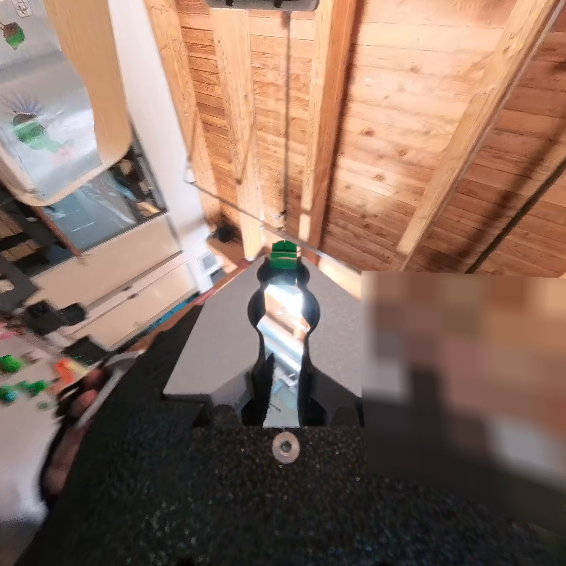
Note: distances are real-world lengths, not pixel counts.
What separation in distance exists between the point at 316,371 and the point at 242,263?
4840 millimetres

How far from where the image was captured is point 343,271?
3783 millimetres

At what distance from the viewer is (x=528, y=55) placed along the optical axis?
1.478 metres

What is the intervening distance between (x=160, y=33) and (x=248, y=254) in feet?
10.363

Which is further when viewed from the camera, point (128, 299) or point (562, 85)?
point (128, 299)

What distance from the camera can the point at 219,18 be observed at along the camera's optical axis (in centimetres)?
230.2

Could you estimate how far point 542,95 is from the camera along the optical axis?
5.190ft

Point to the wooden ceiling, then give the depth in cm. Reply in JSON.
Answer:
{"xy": [383, 122], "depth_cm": 224.8}

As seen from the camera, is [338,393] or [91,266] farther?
[91,266]

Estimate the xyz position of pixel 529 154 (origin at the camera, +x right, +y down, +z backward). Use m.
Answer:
(1.835, -0.957, -1.771)

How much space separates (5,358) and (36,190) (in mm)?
246

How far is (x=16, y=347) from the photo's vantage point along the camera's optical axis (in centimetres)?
39.0

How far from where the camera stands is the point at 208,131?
386.4 cm

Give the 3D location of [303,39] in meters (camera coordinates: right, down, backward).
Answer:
(0.198, -2.325, -2.263)

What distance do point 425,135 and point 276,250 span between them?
8.725 feet

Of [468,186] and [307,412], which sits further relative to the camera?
[468,186]

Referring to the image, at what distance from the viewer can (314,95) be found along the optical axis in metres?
2.144

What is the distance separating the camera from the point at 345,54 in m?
2.080
